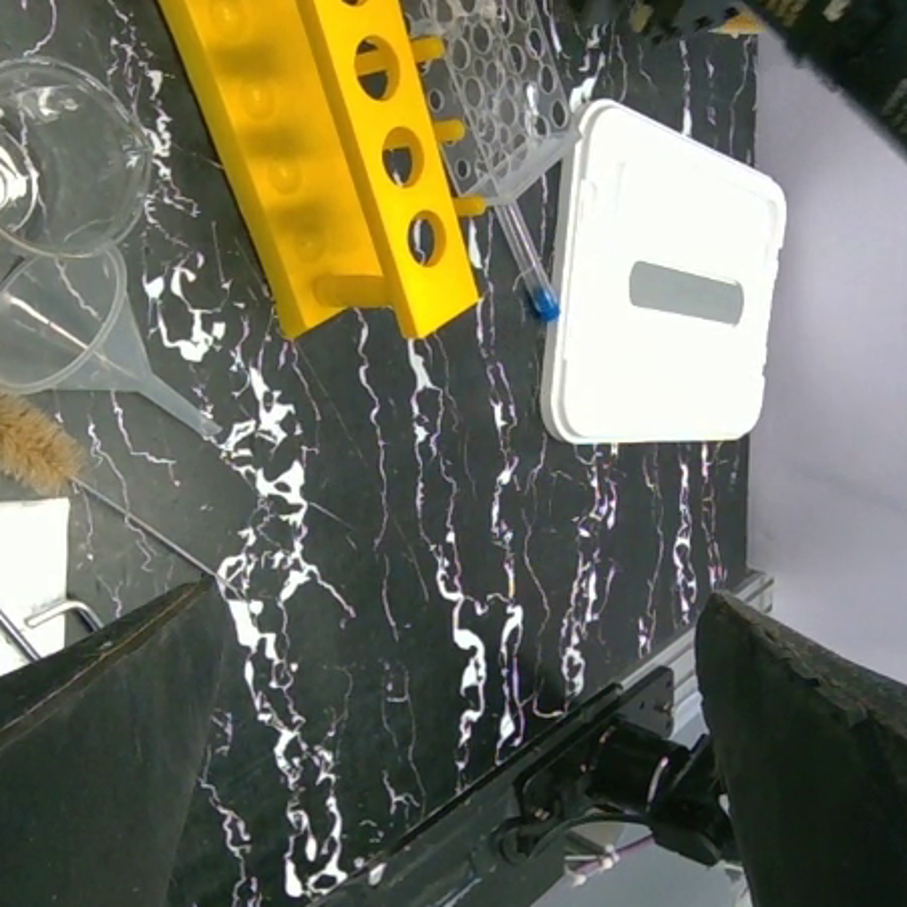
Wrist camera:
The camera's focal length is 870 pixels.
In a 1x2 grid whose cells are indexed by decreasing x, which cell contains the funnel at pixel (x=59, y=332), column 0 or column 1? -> Column 1.
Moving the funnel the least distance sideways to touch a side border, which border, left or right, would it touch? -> Left.
